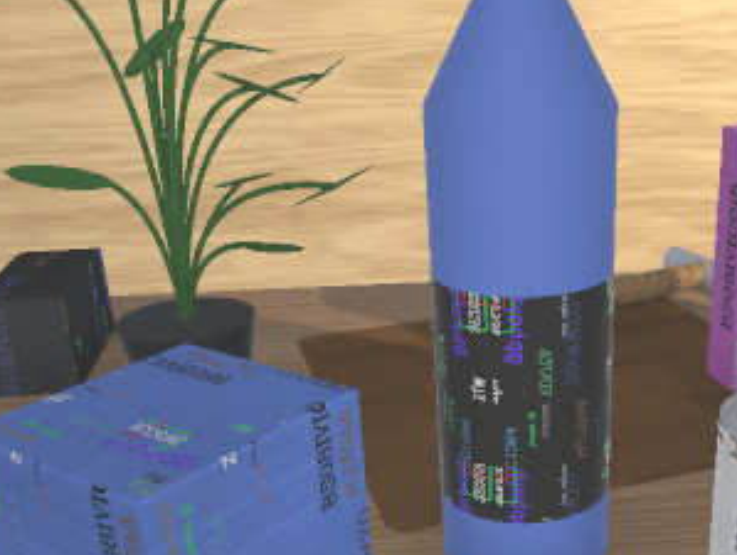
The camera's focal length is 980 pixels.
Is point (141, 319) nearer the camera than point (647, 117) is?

yes

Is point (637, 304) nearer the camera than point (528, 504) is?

no

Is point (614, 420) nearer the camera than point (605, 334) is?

no

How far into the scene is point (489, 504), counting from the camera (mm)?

460 millimeters

